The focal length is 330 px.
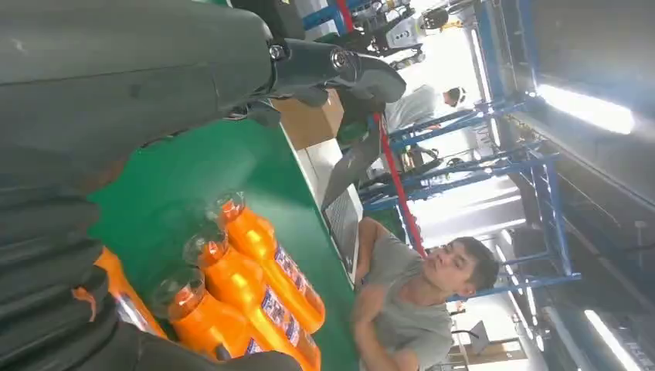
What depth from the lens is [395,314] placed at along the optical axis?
3.184ft

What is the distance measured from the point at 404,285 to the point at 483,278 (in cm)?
22.8

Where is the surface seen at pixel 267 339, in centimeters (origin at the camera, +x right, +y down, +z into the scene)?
(-8.6, 20.3, 43.7)

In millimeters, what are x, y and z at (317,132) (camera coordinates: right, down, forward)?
(-39, -139, 851)

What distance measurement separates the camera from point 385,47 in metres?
2.46

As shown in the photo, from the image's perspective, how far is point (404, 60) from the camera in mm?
2562

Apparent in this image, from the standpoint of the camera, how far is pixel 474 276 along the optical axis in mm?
892

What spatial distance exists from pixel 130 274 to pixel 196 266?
79 mm

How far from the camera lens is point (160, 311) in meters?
0.35

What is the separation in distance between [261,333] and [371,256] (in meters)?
0.75

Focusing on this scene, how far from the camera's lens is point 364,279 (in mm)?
1081

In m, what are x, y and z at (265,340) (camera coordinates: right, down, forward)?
(-0.088, 0.204, 0.435)

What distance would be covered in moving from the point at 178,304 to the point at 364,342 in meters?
0.63

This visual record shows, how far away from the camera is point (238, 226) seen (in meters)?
0.47

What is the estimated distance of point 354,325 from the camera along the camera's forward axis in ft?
2.87

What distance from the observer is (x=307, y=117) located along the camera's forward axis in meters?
0.84
